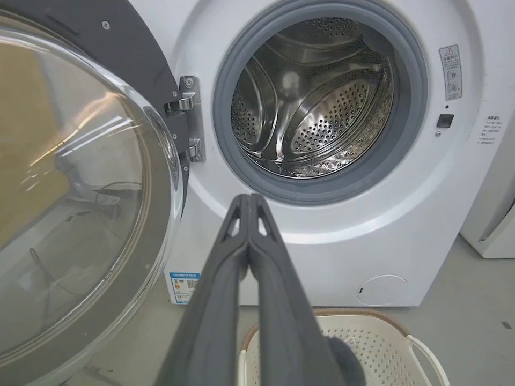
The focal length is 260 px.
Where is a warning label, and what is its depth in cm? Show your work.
Pixel: (448, 51)
Endpoints: (448, 46), (455, 98)
Size in pixels = √((455 − 448)² + (98 − 46)²) = 52 px
Physical size ≈ 7.8 cm
Depth = focal length × physical size ÷ size in pixels = 260 × 7.8 ÷ 52 = 39.0 cm
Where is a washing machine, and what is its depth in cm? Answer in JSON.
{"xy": [274, 73], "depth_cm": 72.5}
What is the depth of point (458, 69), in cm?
37.0
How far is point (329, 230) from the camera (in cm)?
52.3
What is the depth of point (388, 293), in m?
0.59
